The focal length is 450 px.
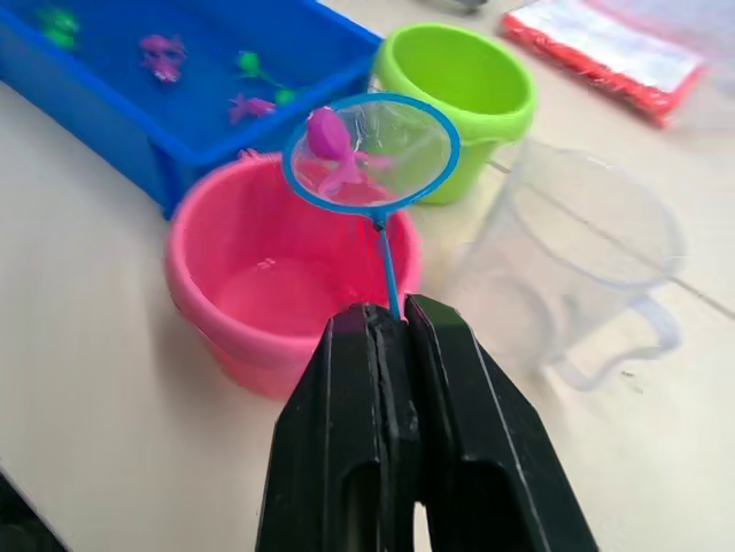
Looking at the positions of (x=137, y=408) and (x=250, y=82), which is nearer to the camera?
(x=137, y=408)

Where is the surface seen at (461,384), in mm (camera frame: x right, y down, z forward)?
(13, 16, 63)

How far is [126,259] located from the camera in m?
0.252

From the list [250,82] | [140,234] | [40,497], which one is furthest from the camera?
[250,82]

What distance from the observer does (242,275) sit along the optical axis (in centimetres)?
25.2

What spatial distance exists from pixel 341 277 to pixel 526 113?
155 millimetres

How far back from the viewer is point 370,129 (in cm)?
18.8

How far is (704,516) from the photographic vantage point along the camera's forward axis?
0.232m

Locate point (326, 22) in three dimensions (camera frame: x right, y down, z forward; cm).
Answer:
(-2.9, -17.8, 31.9)

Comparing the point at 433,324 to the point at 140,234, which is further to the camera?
the point at 140,234

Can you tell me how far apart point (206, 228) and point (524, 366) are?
19.2 cm

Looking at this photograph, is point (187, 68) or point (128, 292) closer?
point (128, 292)

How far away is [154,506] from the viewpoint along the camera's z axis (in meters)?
0.191

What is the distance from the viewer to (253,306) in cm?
24.4

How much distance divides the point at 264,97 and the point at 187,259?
0.204 metres

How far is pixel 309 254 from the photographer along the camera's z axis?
10.16 inches

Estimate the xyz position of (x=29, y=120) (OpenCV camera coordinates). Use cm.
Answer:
(-22.8, -10.2, 29.9)

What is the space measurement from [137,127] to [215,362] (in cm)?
12.8

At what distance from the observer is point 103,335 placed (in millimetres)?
228

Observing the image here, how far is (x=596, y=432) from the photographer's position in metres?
0.250

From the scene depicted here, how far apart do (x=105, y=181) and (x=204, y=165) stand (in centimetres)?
9.9

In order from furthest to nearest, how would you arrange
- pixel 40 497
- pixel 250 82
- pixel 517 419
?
pixel 250 82 > pixel 40 497 > pixel 517 419

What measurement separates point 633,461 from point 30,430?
0.303m
